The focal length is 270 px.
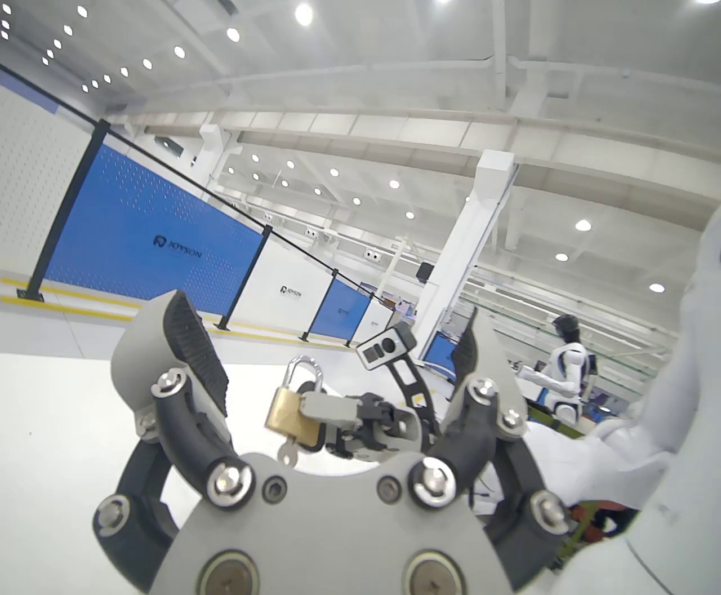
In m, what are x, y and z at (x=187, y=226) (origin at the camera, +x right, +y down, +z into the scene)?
(-1.204, -0.585, 2.078)

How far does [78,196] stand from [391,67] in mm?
8246

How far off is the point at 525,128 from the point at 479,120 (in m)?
1.150

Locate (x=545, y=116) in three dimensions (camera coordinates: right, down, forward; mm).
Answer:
(4745, -4267, 5872)

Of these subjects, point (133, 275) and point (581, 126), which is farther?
point (581, 126)

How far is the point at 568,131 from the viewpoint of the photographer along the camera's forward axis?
5.511 m

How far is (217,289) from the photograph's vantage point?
99.23 inches

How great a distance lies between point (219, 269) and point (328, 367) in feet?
5.314

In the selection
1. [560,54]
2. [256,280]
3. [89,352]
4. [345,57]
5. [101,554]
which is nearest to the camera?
[101,554]

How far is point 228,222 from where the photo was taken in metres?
2.354

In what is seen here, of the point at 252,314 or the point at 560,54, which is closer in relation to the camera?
the point at 252,314

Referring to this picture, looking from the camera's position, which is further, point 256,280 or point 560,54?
point 560,54

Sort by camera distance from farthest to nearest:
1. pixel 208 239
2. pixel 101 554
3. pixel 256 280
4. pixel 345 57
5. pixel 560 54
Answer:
pixel 345 57, pixel 560 54, pixel 256 280, pixel 208 239, pixel 101 554

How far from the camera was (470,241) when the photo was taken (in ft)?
20.888

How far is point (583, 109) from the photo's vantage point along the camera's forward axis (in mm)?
5488

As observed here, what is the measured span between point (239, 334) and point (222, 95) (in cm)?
1092.6

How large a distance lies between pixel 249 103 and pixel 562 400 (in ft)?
38.813

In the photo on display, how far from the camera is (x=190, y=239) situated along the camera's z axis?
2.137 meters

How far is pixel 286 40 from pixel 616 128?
8.453 meters

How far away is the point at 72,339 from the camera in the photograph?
53.39 inches

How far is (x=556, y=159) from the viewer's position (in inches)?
216.54

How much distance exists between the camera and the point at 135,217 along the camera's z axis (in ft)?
5.830

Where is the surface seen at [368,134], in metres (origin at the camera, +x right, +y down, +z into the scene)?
(0.780, -4.815, 7.670)
